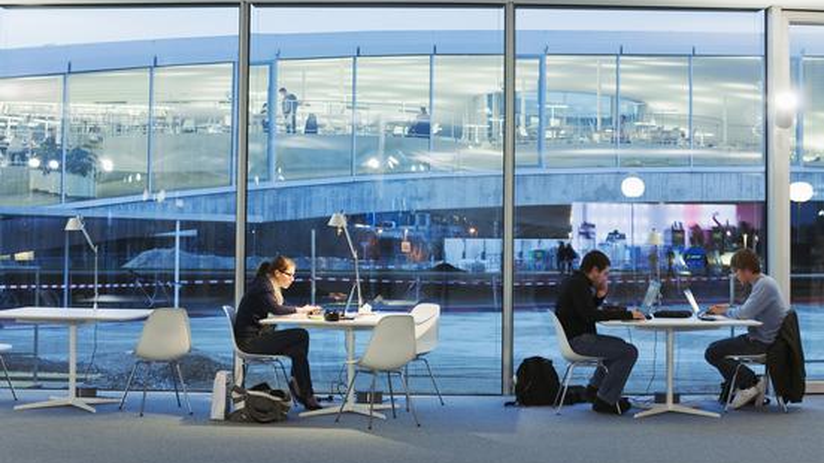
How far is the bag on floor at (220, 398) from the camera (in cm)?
753.7
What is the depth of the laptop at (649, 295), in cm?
844.9
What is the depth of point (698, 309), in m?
8.45
